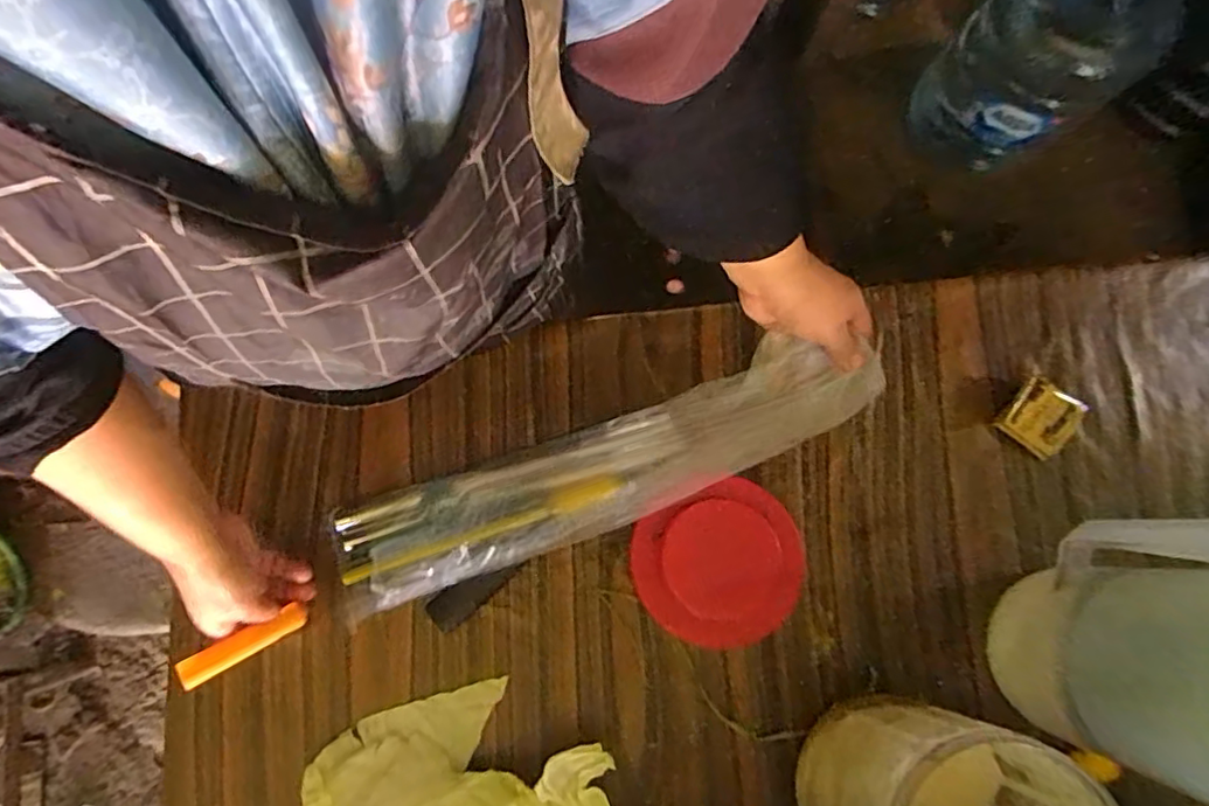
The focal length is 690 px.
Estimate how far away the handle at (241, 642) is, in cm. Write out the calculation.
Edges: (178, 681), (307, 608)
True size ~ 11.3 cm
Size in the image = sqrt((307 - 178)**2 + (681 - 608)**2) = 148 px
Depth = focal length * true size / size in the image = 690 * 11.3 / 148 = 52.7 cm
